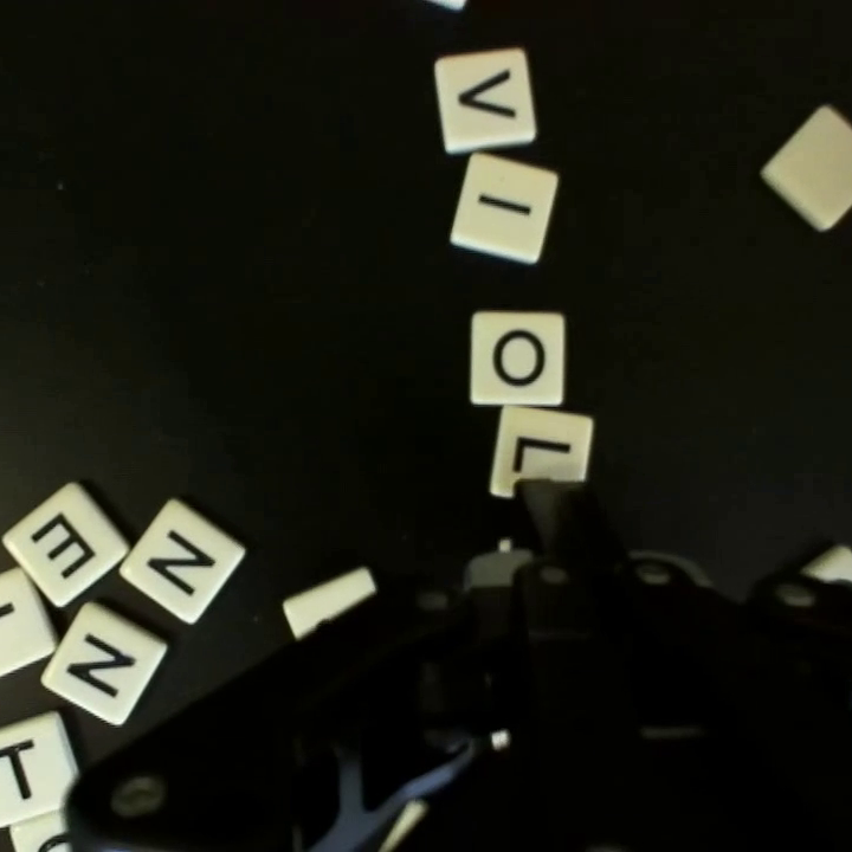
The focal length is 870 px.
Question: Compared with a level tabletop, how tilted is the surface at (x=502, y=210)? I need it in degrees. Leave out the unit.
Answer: 1

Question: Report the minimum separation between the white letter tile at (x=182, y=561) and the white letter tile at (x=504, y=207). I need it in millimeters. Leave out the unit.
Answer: 74

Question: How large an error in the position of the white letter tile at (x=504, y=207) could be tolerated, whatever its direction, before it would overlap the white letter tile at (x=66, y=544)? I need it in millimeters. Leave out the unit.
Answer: 89

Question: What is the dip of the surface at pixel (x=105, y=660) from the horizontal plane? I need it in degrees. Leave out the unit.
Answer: 1

